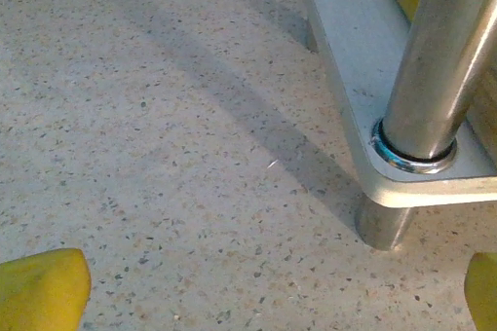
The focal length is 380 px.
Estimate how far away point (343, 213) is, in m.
0.192
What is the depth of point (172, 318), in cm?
15.7
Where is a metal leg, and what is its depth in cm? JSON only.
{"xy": [381, 226], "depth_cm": 16.7}
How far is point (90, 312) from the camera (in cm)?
15.9
